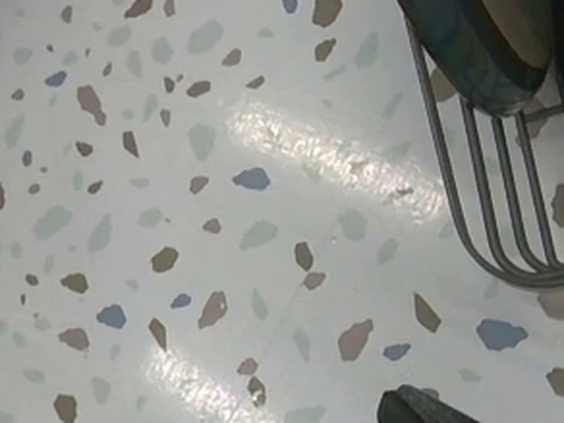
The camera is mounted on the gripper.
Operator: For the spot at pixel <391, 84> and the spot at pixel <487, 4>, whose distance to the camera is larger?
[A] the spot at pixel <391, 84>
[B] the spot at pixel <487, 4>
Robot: A
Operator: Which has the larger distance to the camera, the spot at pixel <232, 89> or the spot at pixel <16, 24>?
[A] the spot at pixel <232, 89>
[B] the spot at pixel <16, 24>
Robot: B
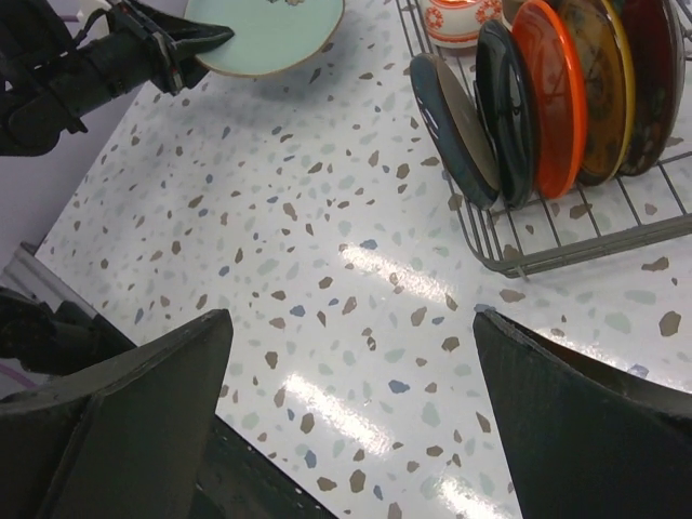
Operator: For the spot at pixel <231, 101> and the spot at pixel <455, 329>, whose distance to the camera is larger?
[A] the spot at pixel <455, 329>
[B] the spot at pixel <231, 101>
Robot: B
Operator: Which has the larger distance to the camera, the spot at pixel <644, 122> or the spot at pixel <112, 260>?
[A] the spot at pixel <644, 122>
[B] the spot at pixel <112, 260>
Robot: B
